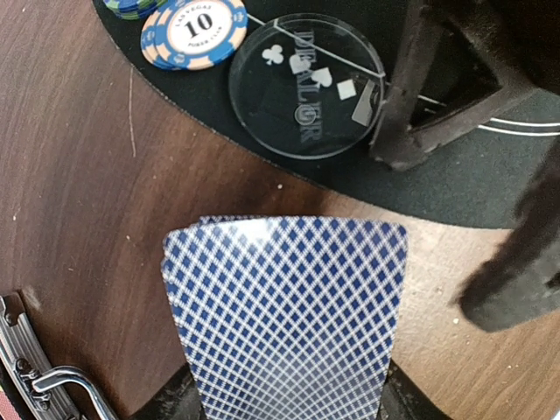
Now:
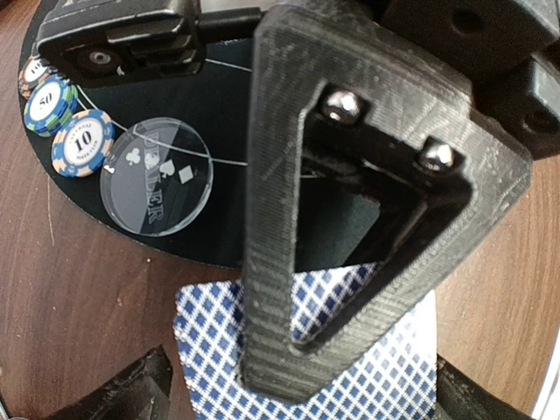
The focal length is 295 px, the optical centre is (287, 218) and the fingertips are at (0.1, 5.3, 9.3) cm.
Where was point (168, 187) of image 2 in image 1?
[324, 101]
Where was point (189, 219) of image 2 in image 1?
[346, 144]
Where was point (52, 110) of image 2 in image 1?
out of view
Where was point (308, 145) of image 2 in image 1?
out of view
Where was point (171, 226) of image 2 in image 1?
[322, 149]
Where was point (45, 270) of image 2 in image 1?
[118, 189]
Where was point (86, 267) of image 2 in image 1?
[184, 187]
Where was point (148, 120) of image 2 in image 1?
[298, 14]
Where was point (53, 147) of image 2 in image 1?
[146, 31]
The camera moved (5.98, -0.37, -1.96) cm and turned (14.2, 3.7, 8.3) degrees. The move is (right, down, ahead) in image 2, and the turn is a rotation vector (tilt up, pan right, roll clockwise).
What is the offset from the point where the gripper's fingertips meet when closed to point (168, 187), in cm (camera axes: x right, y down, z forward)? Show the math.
In image 1: (324, 101)
Lens distortion: small
With the camera's turn undone = (324, 101) rotated by (-14.2, -3.7, -8.3) degrees = (292, 177)
Disparity in x = 292 − 168 = 124 px
Pixels from centre = 292 − 287 = 5 px
Depth = (focal length × move right − pixels from centre × move ahead) ÷ disparity = (295 × 5.98 − 5 × (-1.96)) ÷ 124 = (1764.1 − (-9.8)) ÷ 124 = 1773.9 ÷ 124 = 14.3 cm
Right of the camera ≈ -6.1 cm
Down from the camera ≈ -1.6 cm
From the fingertips = (right, down, depth) − fingertips = (-6.1, -1.6, 14.3) − (0.1, 5.3, 9.3) = (-6.2, -6.9, 5.0) cm
Between the fingers? no
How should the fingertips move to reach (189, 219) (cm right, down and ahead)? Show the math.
In image 1: (346, 144)
Lens distortion: small
With the camera's turn undone = (346, 144) rotated by (-14.2, -3.7, -8.3) degrees = (319, 213)
Disparity in x = 319 − 189 = 130 px
Pixels from centre = 319 − 287 = 32 px
Depth = (focal length × move right − pixels from centre × move ahead) ÷ disparity = (295 × 5.98 − 32 × (-1.96)) ÷ 130 = (1764.1 − (-62.72)) ÷ 130 = 1826.82 ÷ 130 = 14.1 cm
Right of the camera ≈ -4.8 cm
Down from the camera ≈ 0.0 cm
From the fingertips = (right, down, depth) − fingertips = (-4.8, 0.0, 14.1) − (0.1, 5.3, 9.3) = (-4.9, -5.3, 4.8) cm
Between the fingers? no
